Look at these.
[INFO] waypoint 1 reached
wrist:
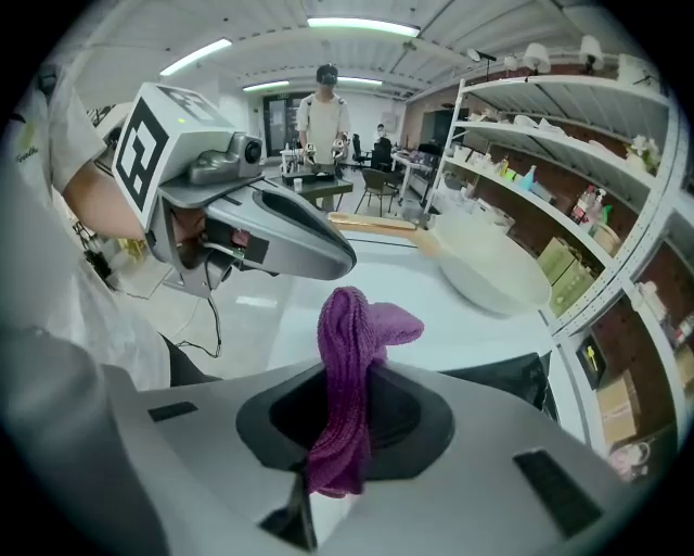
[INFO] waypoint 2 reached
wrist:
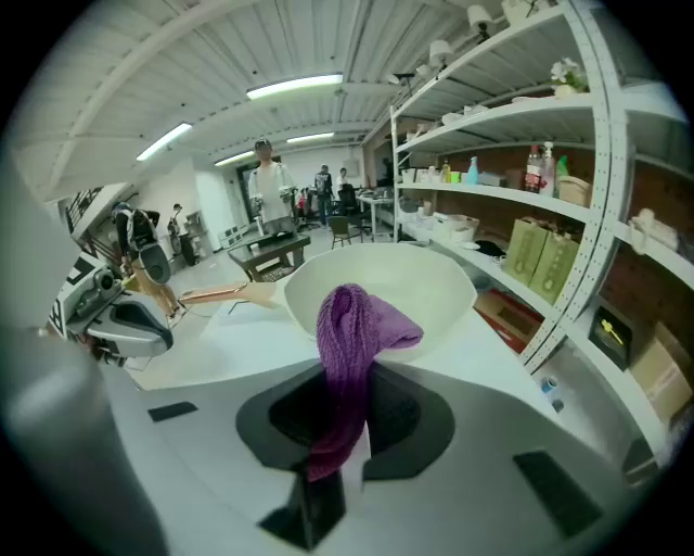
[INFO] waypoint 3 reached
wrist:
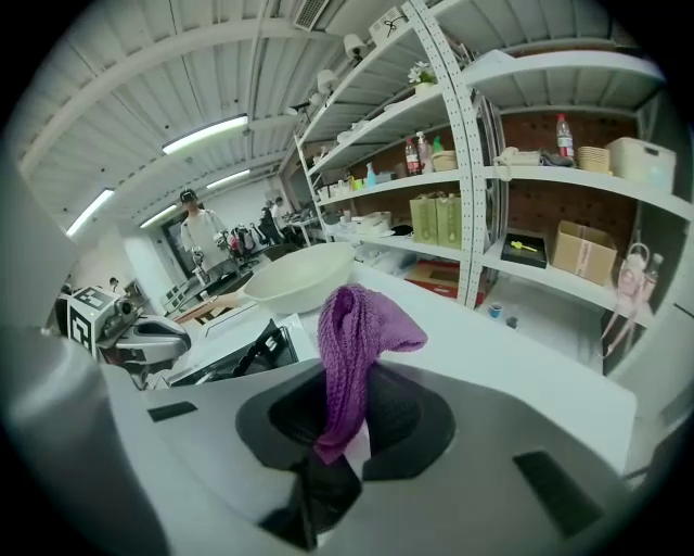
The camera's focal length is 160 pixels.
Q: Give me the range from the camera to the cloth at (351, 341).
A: 8.7 cm.
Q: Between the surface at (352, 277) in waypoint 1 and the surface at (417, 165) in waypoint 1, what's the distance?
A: 335.0 cm.
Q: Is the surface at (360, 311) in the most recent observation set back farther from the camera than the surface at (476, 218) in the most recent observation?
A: Nope.
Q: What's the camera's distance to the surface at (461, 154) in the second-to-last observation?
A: 134.7 cm.
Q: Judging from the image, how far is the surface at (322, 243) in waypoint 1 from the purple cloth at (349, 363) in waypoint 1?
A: 7.8 cm.
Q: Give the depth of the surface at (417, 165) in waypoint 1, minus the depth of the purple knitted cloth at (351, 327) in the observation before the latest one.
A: 250.6 cm.
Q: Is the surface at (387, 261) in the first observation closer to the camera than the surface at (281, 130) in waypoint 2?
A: Yep.
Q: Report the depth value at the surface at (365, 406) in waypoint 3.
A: 8.5 cm.
